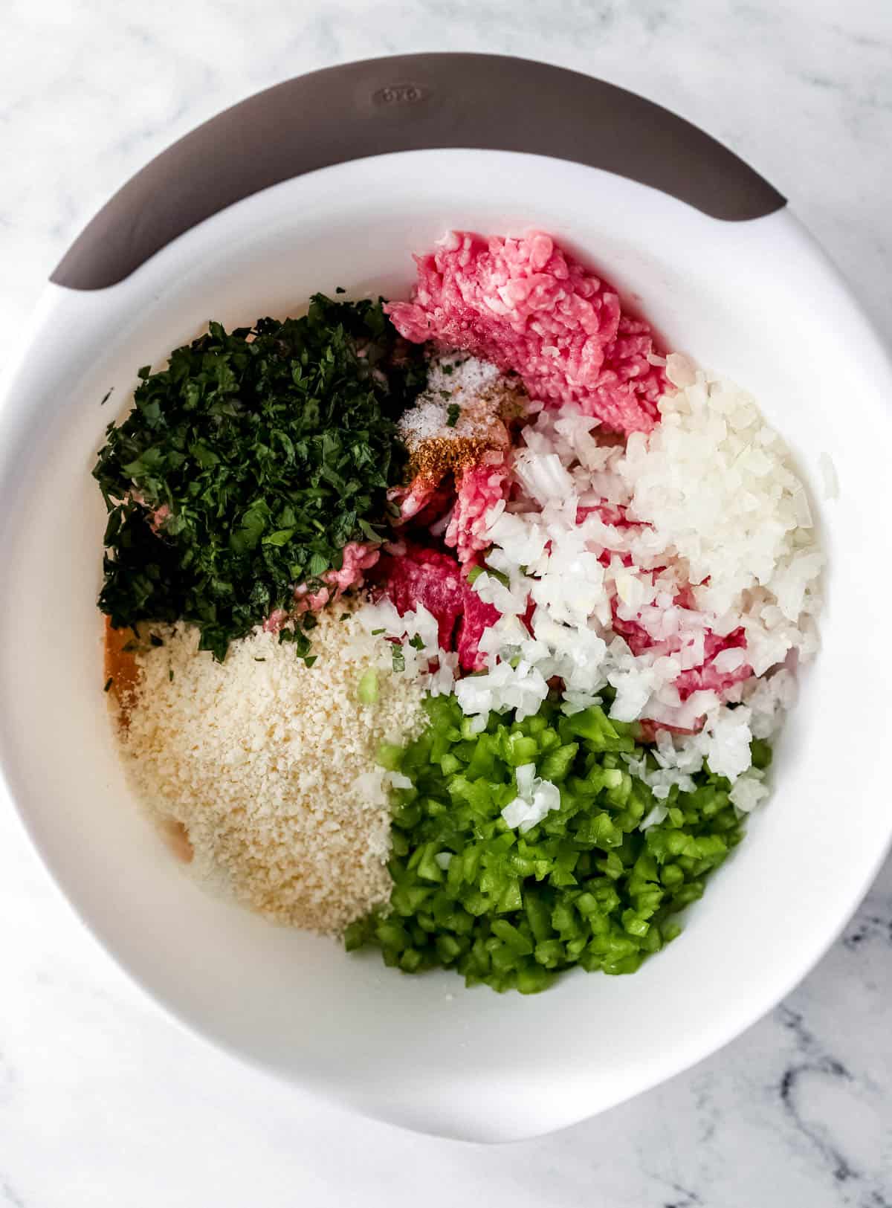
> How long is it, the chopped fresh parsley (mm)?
124 millimetres.
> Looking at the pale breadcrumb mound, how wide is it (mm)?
About 90 millimetres.
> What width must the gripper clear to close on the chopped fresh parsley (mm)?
80 millimetres wide.
